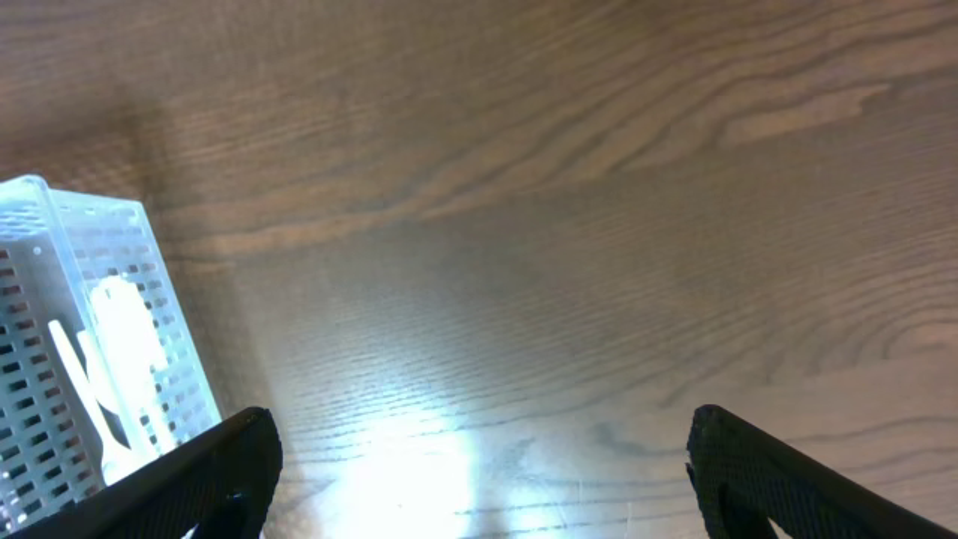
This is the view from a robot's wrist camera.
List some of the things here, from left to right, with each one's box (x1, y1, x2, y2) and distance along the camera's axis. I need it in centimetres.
1. white plastic object: [0, 177, 220, 538]; 36.7 cm
2. white plastic object: [48, 320, 144, 485]; 37.1 cm

